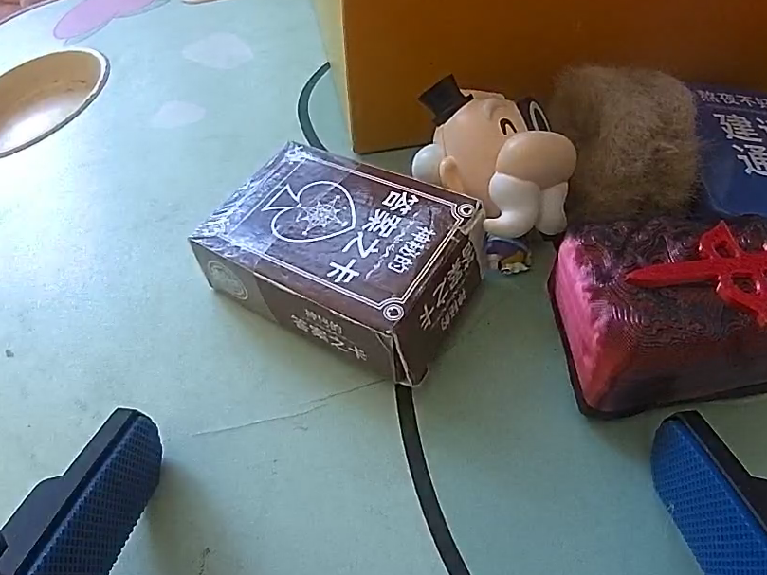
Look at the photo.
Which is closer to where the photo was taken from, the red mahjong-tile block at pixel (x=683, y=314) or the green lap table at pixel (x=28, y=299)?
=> The red mahjong-tile block, by the look of it.
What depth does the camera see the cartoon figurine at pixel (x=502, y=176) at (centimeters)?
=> 13 centimeters from the camera.
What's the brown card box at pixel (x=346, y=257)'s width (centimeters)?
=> 4 centimeters or so.
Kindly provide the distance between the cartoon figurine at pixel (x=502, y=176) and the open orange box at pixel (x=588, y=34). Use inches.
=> About 2 inches.
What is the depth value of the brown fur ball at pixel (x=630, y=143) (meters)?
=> 0.12 meters or so.
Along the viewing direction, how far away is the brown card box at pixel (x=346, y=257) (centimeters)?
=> Looks like 12 centimeters.
